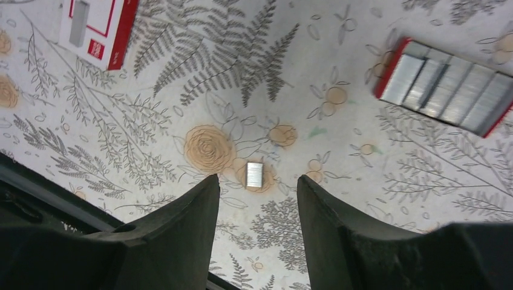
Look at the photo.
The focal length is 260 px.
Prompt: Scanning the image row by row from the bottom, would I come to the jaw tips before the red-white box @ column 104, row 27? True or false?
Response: true

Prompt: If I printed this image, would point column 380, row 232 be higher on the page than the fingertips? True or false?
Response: false

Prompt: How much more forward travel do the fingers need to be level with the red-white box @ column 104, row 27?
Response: 7.7cm

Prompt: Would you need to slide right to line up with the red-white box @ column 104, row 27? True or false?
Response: false

